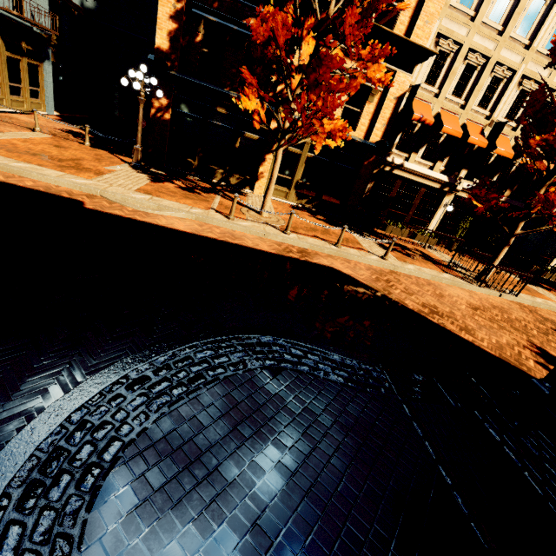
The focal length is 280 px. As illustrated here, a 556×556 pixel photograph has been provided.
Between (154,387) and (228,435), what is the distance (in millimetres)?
1035

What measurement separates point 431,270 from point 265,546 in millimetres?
11409

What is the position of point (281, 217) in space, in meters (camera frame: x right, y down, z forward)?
(0.17, -2.57, 11.81)

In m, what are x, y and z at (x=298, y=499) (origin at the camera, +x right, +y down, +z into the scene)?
(0.19, 2.06, 2.58)

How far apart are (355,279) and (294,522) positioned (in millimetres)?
6680

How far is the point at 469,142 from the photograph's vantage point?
1388 centimetres

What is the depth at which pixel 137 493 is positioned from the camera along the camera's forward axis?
2.35 m

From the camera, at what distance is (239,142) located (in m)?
13.5

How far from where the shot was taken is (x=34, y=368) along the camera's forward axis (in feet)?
10.0

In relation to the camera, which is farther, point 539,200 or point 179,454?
point 539,200

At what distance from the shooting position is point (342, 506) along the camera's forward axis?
2.63 metres

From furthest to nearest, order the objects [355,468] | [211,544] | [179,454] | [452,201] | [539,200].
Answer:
[452,201] → [539,200] → [355,468] → [179,454] → [211,544]

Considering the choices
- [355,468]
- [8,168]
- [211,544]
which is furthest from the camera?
[8,168]

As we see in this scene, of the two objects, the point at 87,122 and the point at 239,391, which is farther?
the point at 87,122

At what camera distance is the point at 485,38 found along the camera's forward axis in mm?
12750

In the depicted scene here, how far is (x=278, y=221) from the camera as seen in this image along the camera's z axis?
434 inches

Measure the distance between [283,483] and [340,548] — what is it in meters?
0.66

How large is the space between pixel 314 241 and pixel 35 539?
9.24 metres

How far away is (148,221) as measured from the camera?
24.9 ft

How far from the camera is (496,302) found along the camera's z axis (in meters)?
10.6

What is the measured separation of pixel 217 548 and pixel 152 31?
90.2 feet

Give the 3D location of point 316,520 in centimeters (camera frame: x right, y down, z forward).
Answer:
(34, 216, 247)
